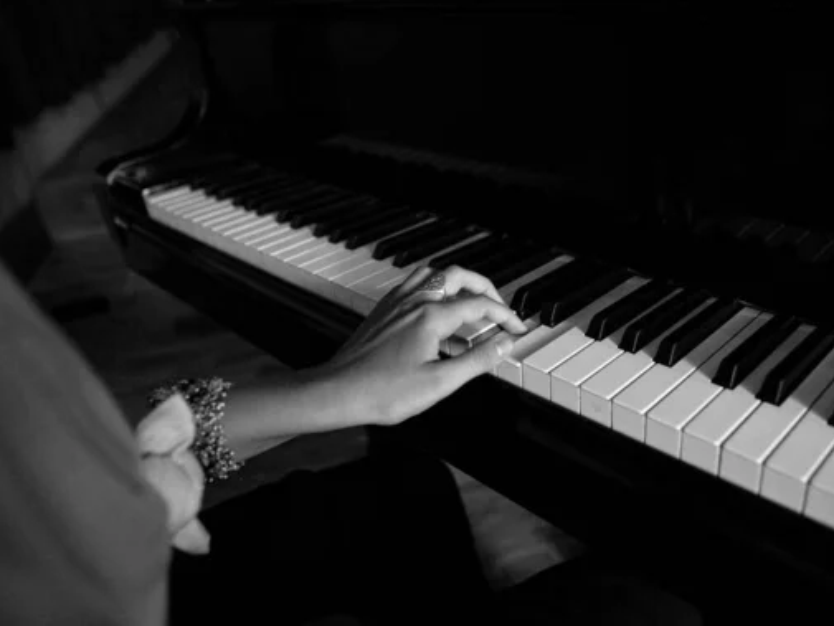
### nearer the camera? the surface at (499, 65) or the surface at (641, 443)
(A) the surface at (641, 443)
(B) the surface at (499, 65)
A

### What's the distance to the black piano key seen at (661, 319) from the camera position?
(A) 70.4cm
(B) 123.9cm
A

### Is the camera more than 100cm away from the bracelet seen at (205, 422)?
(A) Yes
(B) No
B

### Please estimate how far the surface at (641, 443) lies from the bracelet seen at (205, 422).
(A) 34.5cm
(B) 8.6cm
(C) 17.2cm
A

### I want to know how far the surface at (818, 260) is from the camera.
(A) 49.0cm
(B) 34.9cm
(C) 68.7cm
C

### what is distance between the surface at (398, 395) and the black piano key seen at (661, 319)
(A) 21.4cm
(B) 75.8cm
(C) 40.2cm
A

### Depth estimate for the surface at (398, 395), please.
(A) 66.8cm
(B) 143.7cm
A

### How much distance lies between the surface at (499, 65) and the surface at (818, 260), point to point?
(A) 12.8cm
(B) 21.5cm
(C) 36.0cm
C

